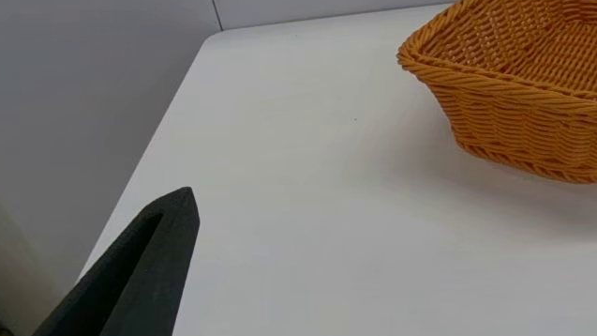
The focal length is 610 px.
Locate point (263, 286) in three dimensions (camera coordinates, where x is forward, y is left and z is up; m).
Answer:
(0.403, 0.022, -0.079)

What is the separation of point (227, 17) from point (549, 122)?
1.443 feet

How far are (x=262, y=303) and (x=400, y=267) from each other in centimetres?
9.3

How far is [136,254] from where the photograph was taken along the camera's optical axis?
10.4 cm

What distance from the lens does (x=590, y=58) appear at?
1.747 feet

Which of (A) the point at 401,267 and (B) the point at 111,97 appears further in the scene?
(B) the point at 111,97

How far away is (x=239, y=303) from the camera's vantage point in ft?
1.297

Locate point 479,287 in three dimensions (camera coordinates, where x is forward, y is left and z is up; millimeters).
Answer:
(366, -114, -75)

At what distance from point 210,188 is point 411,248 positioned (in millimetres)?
178

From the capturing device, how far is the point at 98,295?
0.096m

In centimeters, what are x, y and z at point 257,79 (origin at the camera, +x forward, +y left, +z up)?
(62.7, 3.8, 8.7)

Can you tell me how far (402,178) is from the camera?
1.520 ft

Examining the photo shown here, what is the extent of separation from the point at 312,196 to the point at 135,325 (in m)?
0.378

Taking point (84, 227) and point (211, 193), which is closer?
point (211, 193)

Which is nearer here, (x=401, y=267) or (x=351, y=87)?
(x=401, y=267)

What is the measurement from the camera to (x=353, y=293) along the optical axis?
0.383m

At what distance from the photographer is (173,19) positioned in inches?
28.66

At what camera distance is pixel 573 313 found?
335 mm

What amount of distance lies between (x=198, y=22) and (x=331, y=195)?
1.144 ft

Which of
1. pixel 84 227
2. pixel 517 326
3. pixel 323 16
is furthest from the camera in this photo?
pixel 84 227

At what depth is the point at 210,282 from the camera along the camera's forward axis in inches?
16.38

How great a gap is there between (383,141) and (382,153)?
16mm

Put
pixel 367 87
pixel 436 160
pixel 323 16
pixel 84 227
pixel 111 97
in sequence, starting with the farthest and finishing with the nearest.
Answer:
1. pixel 84 227
2. pixel 111 97
3. pixel 323 16
4. pixel 367 87
5. pixel 436 160
